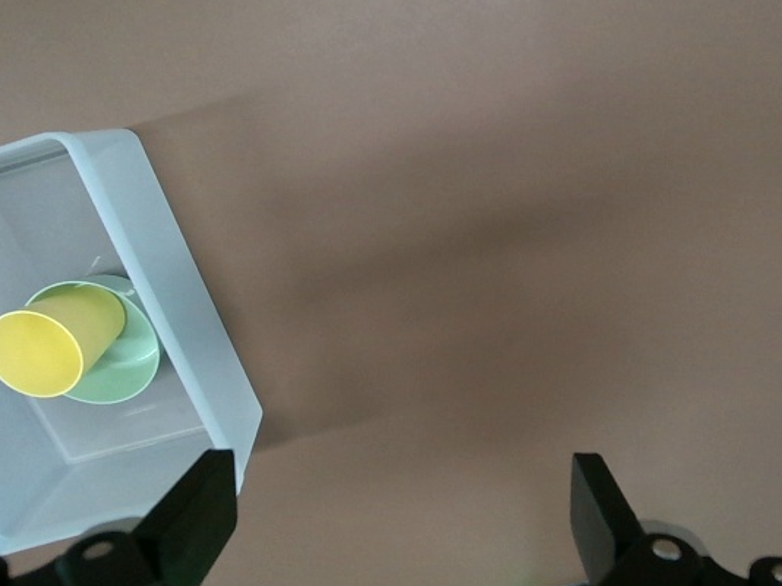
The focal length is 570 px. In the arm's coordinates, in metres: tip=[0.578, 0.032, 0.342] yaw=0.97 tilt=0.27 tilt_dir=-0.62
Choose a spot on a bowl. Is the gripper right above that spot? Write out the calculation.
Bowl: at (120, 355)
Going straight down, the gripper lands at: (431, 178)
Error right in the picture: about -0.270 m
Error up in the picture: about -0.139 m
Picture right, in the arm's axes = (cos(yaw), sin(yaw)) = (cos(0.97), sin(0.97)) = (0.565, 0.825)
Picture up, in the arm's axes = (-sin(yaw), cos(yaw)) = (-0.825, 0.565)
Move = error right * picture right + error up * picture up = -0.270 * (0.565, 0.825) + (-0.139) * (-0.825, 0.565) = (-0.038, -0.301) m
New position = tip + move = (0.578, 0.032) + (-0.038, -0.301) = (0.540, -0.269) m
Length of the move = sqrt((-0.038)^2 + (-0.301)^2) = 0.303 m
Lined up (within 0.02 m)? 0.303 >= 0.02, so no
